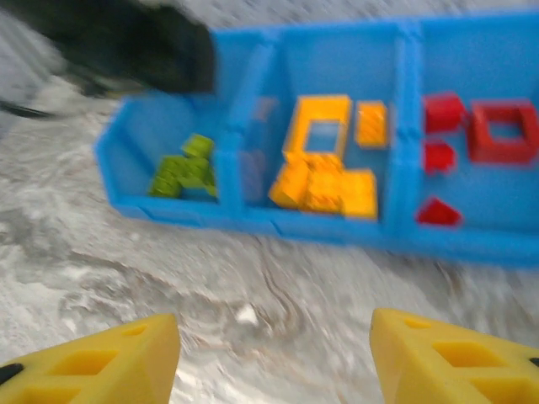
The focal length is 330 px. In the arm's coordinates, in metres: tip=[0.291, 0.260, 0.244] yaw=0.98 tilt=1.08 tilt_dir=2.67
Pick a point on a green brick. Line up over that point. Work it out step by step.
Green brick: pixel (199, 146)
Spot straight below the gripper: (334, 398)
Error right in the picture: about -0.138 m
Error up in the picture: about 0.288 m
Picture right, in the arm's axes = (cos(yaw), sin(yaw)) = (cos(0.98), sin(0.98)) = (0.557, 0.830)
Picture up, in the arm's axes = (-sin(yaw), cos(yaw)) = (-0.830, 0.557)
Move = error right * picture right + error up * picture up = -0.138 * (0.557, 0.830) + 0.288 * (-0.830, 0.557) = (-0.316, 0.046) m
Goal = tip + move = (0.291, 0.260) + (-0.316, 0.046) = (-0.025, 0.306) m
Distance to move = sqrt((-0.316)^2 + 0.046^2) = 0.319 m
Lined up already (within 0.02 m)? 0.319 >= 0.02, so no
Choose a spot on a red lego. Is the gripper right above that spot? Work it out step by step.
Red lego: pixel (485, 149)
Spot straight below the gripper: (334, 398)
Error right in the picture: about 0.187 m
Error up in the picture: about 0.217 m
Picture right, in the arm's axes = (cos(yaw), sin(yaw)) = (cos(0.98), sin(0.98)) = (0.557, 0.830)
Picture up, in the arm's axes = (-sin(yaw), cos(yaw)) = (-0.830, 0.557)
Move = error right * picture right + error up * picture up = 0.187 * (0.557, 0.830) + 0.217 * (-0.830, 0.557) = (-0.076, 0.276) m
Goal = tip + move = (0.291, 0.260) + (-0.076, 0.276) = (0.215, 0.536) m
Distance to move = sqrt((-0.076)^2 + 0.276^2) = 0.286 m
Lined up (within 0.02 m)? 0.286 >= 0.02, so no
